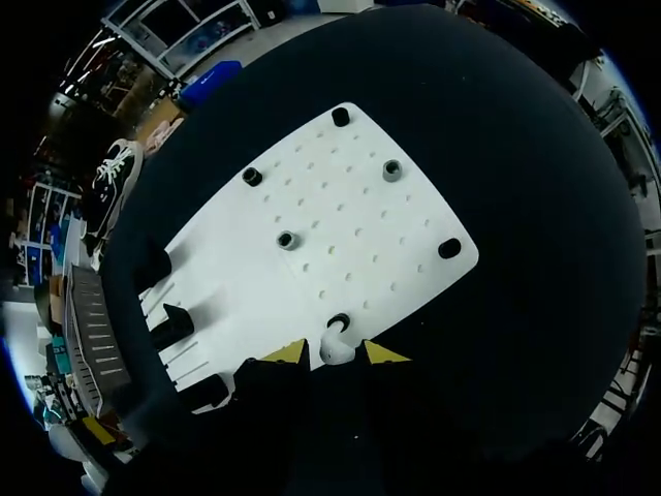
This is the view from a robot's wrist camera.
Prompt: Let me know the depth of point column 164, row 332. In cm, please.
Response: 13 centimeters.

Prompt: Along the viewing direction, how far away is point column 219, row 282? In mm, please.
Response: 152 millimeters.

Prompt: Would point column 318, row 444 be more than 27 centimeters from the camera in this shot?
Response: No.

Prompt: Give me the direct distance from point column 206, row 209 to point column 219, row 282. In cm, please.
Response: 7 centimeters.

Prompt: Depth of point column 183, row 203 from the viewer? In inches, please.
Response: 7 inches.

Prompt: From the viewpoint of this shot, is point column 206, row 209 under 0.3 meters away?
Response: Yes.

